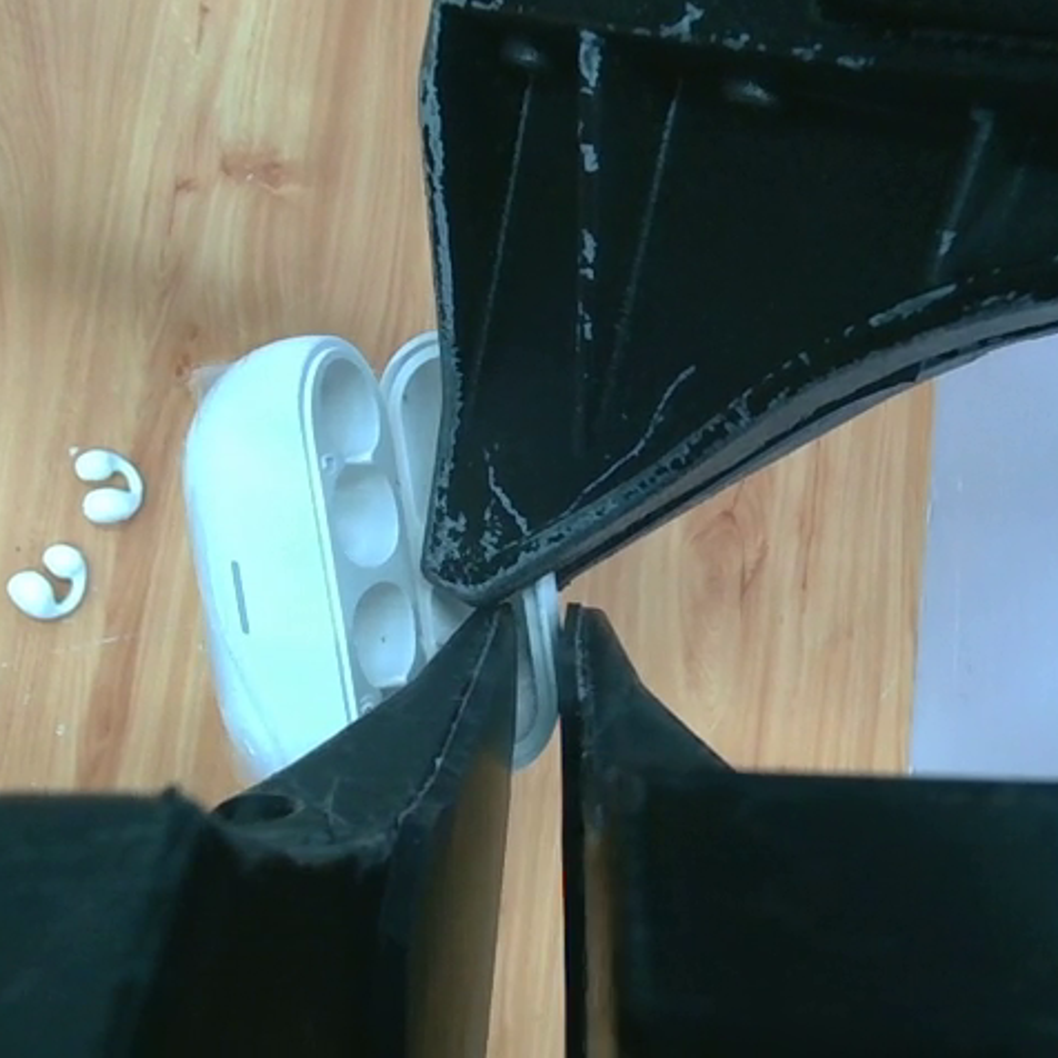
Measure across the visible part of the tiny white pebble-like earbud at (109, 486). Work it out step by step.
True size ~ 2.7 cm
Endpoints: (102, 449), (117, 521)
Apparent size = sqrt((117 - 102)**2 + (521 - 449)**2) = 74 px
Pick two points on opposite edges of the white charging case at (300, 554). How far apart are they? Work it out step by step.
True size ~ 3.2 cm
Endpoints: (197, 566), (420, 541)
Apparent size = sqrt((420 - 197)**2 + (566 - 541)**2) = 224 px
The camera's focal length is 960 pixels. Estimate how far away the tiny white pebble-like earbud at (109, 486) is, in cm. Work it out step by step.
Depth = focal length * true size / apparent size = 960 * 2.7 / 74 = 35.0 cm
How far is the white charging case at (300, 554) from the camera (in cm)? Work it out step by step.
Depth = focal length * true size / apparent size = 960 * 3.2 / 224 = 13.7 cm
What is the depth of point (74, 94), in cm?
36.6
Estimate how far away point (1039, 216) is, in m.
0.075
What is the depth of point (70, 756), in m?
0.352
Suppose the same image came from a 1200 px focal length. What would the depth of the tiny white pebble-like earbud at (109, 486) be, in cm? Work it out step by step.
Depth = focal length * true size / apparent size = 1200 * 2.7 / 74 = 43.8 cm
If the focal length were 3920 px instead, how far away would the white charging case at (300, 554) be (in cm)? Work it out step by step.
Depth = focal length * true size / apparent size = 3920 * 3.2 / 224 = 56.0 cm
